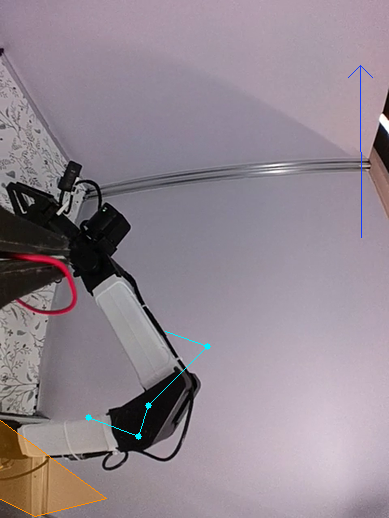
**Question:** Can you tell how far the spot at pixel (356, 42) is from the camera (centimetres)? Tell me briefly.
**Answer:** The camera is 43.0 cm from the spot at pixel (356, 42).

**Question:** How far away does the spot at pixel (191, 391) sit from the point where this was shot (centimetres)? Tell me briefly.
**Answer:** Around 33.6 cm.

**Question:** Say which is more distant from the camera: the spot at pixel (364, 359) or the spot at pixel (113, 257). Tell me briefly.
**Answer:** Looks like the spot at pixel (113, 257).

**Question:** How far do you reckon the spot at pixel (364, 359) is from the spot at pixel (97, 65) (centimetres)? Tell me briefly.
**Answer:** About 91.8 cm.

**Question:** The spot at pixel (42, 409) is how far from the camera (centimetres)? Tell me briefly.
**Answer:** Somewhere near 57.1 cm.

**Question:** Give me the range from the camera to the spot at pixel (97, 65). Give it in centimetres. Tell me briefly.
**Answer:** 52.3 cm from the camera.

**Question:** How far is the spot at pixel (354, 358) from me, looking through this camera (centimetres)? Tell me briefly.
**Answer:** Roughly 51.4 cm from the viewpoint.

